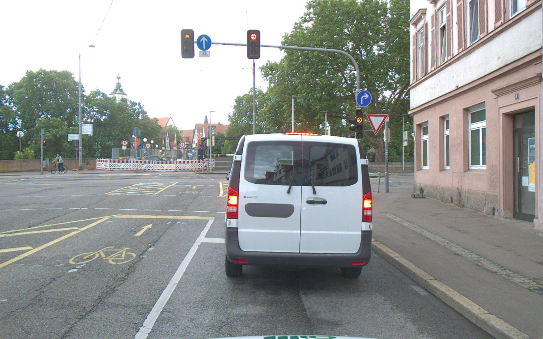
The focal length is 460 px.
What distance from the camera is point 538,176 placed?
10042 millimetres

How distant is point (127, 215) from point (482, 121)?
1027cm

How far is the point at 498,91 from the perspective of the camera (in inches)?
456

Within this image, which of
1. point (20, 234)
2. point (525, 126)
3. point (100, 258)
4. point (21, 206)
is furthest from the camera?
point (21, 206)

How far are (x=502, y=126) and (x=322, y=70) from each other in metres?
30.3

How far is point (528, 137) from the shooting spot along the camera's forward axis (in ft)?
37.6

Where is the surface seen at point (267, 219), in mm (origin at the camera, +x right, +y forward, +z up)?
(-97, 5404, -596)

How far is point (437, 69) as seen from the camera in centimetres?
1620

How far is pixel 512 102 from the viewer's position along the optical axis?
434 inches

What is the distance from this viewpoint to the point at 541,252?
25.5ft

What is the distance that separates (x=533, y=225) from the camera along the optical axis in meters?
10.2

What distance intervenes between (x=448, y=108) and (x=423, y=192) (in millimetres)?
4171

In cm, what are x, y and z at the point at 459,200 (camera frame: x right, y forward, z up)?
(580, 1440, -101)

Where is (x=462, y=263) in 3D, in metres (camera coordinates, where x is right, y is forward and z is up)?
(2.81, 6.88, -1.39)

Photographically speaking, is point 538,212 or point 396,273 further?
point 538,212

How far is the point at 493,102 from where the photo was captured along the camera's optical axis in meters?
12.1

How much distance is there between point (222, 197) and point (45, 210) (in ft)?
21.5

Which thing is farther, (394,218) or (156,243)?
(394,218)

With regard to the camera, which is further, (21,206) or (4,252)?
(21,206)

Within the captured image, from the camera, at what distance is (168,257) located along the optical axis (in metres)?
7.30

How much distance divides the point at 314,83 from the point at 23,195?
32.5 metres

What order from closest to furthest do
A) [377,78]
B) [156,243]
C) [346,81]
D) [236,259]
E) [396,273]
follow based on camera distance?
[236,259] → [396,273] → [156,243] → [377,78] → [346,81]

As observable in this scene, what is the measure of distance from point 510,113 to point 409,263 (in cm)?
658
